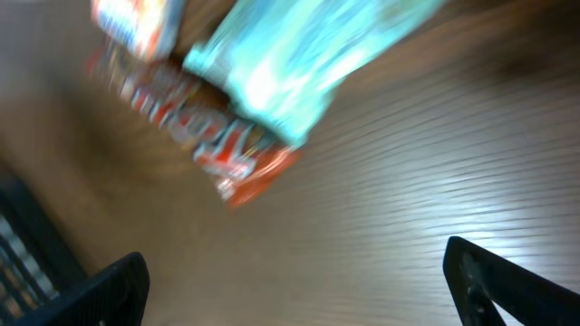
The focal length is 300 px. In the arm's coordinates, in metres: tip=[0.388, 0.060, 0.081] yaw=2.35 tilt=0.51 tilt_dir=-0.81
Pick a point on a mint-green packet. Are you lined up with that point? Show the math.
Mint-green packet: at (283, 51)
Going straight down, the gripper lands at: (366, 166)
Error right in the image ≈ -0.033 m
Error up in the image ≈ 0.062 m
Image right, in the arm's axes = (cos(yaw), sin(yaw)) = (cos(2.35), sin(2.35)) = (-0.703, 0.711)
Image up, in the arm's axes = (-sin(yaw), cos(yaw)) = (-0.711, -0.703)
Move = error right · image right + error up · image up = -0.033 · (-0.703, 0.711) + 0.062 · (-0.711, -0.703) = (-0.021, -0.067) m
New position = tip + move = (0.388, 0.060) + (-0.021, -0.067) = (0.367, -0.007) m
Distance to move = √((-0.021)² + (-0.067)²) = 0.070 m
Lined up (within 0.02 m)? 0.070 ≥ 0.02, so no
